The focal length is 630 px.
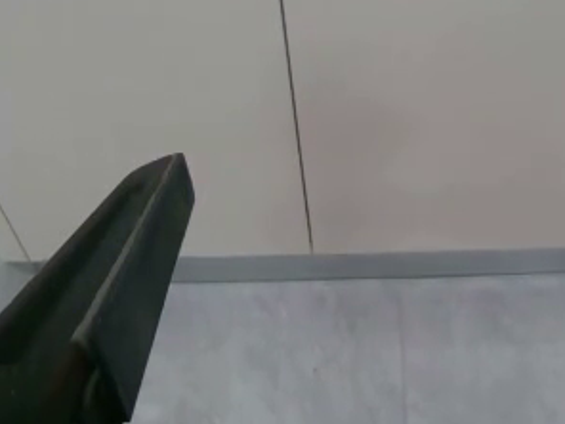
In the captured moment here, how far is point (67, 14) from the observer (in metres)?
0.667

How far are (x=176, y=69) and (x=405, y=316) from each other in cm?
48.6

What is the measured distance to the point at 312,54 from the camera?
2.211 feet

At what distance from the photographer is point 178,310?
38.68 inches

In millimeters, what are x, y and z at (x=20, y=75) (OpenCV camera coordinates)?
(-285, -151, 721)

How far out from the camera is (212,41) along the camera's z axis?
26.55 inches

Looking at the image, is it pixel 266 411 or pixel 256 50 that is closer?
pixel 256 50

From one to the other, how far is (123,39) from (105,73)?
5.0 centimetres

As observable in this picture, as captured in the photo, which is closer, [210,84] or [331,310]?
[210,84]

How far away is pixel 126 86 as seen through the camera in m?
0.722

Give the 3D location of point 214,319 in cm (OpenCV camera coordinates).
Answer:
(-9.8, 16.2, 95.8)

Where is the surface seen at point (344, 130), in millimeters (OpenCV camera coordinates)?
(77, -98, 740)

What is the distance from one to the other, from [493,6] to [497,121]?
147 mm

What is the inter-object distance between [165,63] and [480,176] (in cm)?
40.5

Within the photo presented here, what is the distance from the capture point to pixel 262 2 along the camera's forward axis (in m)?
0.641

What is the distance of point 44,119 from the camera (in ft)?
2.493

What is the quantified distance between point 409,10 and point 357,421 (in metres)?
0.513

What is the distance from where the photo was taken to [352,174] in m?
0.785

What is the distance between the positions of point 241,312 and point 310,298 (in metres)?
0.106

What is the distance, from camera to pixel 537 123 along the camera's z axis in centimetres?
70.5
